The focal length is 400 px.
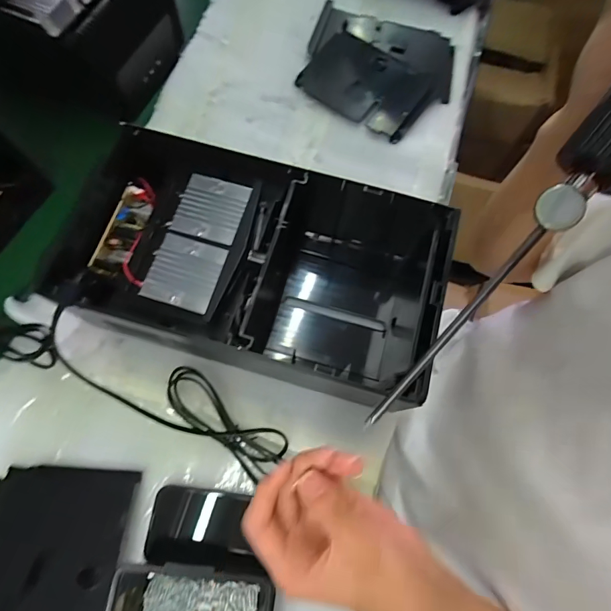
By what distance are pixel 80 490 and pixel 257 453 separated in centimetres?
18.0

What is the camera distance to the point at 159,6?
585 millimetres

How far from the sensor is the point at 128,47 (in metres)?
0.609

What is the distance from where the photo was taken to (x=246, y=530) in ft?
0.771

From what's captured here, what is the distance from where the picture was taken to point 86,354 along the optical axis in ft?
1.485

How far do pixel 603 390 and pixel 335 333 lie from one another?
0.265 metres

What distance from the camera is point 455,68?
70.9cm

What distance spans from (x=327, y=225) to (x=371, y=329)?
0.136 metres

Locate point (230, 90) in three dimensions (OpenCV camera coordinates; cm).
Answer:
(-11.4, -32.5, 60.1)

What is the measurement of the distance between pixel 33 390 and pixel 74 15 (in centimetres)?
48.4

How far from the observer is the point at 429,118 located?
2.033ft

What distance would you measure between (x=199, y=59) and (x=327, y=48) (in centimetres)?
20.6

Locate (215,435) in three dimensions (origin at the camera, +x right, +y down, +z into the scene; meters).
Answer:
(-0.094, 0.135, 0.415)

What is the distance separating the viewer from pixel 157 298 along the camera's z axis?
14.72 inches

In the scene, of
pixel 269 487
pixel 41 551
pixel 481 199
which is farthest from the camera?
pixel 481 199

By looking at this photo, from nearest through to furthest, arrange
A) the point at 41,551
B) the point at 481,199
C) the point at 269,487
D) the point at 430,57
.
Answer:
the point at 269,487, the point at 41,551, the point at 430,57, the point at 481,199

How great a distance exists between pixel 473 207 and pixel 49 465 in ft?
3.756

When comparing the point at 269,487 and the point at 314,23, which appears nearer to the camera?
the point at 269,487

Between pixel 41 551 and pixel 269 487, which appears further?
pixel 41 551

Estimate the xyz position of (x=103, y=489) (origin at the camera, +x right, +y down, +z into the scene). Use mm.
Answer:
(-205, 186, 403)

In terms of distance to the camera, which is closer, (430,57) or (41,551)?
(41,551)

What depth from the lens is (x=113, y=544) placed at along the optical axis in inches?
14.83

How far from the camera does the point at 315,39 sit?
0.776 meters
